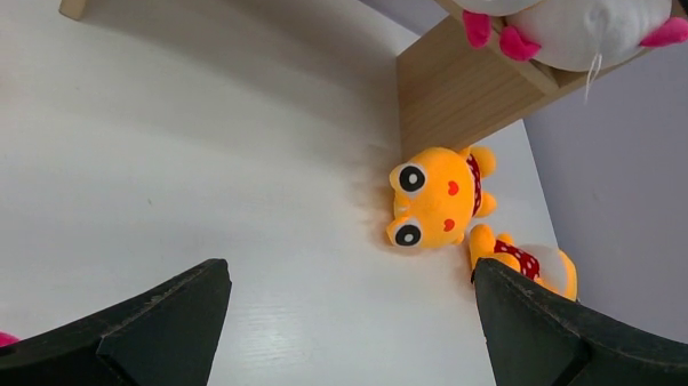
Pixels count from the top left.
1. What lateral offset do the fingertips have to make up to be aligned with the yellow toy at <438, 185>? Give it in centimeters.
Approximately 8.0 centimeters right.
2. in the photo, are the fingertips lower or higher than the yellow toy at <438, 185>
The fingertips are lower in the photo.
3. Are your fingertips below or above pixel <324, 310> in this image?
The fingertips appear above pixel <324, 310> in the image.
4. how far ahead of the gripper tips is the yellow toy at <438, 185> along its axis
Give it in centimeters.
24.5 centimeters forward.
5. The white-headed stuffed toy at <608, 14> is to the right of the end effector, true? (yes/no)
Yes
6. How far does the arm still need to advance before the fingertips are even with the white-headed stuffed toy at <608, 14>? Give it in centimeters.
The white-headed stuffed toy at <608, 14> is 24.4 centimeters ahead.
